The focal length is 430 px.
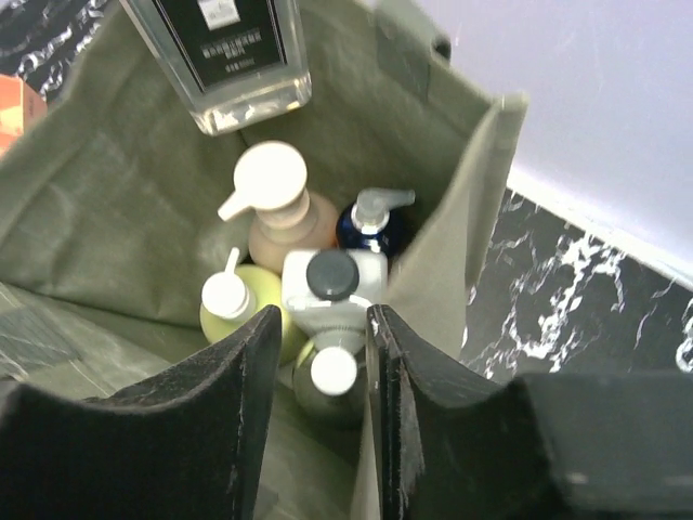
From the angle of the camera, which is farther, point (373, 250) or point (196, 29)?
point (373, 250)

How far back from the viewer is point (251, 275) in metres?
0.34

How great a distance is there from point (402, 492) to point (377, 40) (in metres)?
0.20

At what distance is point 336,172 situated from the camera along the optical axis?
34.5 cm

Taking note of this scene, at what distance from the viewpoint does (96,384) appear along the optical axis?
0.18 m

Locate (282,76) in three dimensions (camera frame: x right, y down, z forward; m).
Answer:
(-0.038, -0.108, 0.245)

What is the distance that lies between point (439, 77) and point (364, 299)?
147 mm

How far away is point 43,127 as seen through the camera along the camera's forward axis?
21.0 centimetres

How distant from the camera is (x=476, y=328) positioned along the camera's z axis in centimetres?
44.6

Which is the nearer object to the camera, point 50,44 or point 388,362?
point 388,362

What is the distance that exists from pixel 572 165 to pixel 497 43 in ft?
0.50

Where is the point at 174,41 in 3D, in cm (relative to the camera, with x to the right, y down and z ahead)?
(-8.6, -11.0, 21.0)

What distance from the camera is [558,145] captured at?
17.13 inches

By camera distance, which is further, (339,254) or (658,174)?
(658,174)

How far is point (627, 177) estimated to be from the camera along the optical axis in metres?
0.42

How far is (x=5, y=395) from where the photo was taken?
0.03 m

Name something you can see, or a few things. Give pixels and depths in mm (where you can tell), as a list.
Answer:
- white-capped bottle [331,379]: 272 mm
- bag [108,184]: 263 mm
- dark blue round bottle [374,231]: 314 mm
- yellow-green pump bottle [247,312]
- tan pump bottle [287,218]: 302 mm
- black cap [331,284]: 279 mm

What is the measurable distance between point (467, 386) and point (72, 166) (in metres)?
0.25
